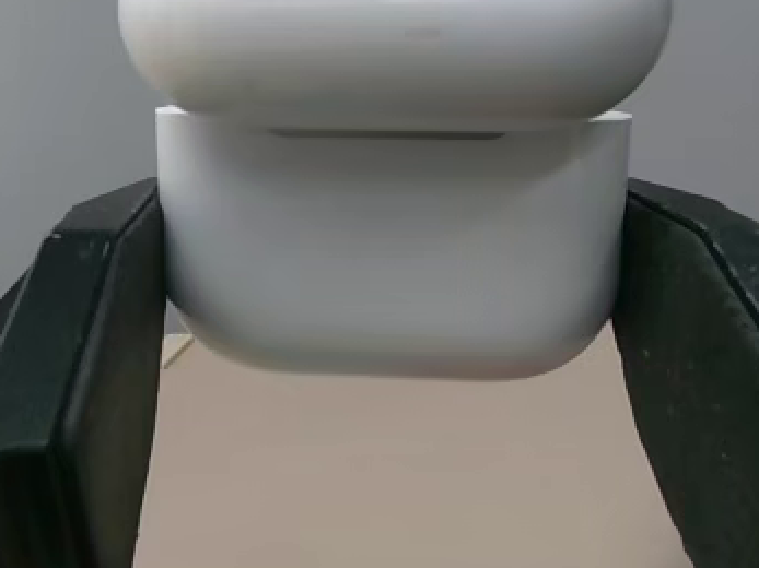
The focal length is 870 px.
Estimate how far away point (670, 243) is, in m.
0.079
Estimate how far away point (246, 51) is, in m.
0.074
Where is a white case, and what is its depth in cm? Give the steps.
Pixel: (392, 127)
Endpoints: (155, 142), (628, 136)
Apparent span = sqrt((628 - 155)^2 + (142 - 136)^2) = 473 px
True span: about 4.7 cm
Distance from the camera = focal length * true span / apparent span = 870 * 4.7 / 473 = 8.6 cm
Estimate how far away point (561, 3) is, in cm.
7.0
